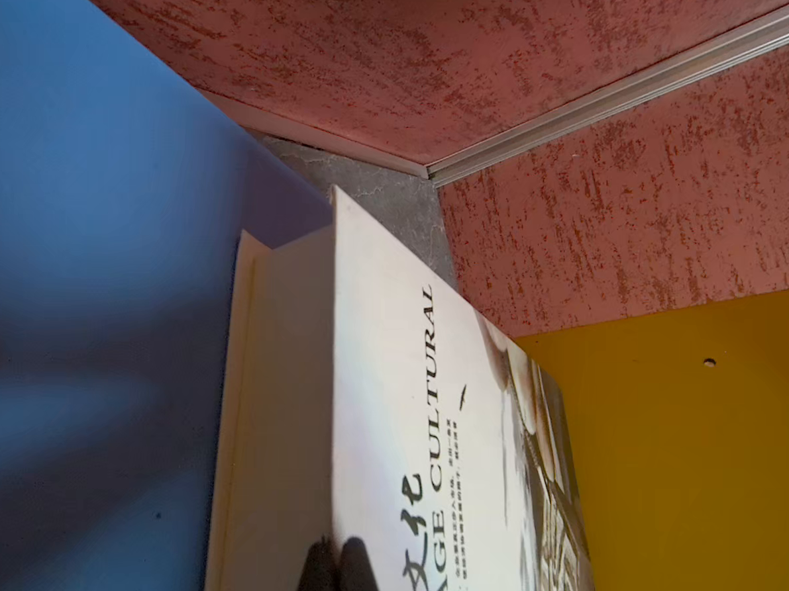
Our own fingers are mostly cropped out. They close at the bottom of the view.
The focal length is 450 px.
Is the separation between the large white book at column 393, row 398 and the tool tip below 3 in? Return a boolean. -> true
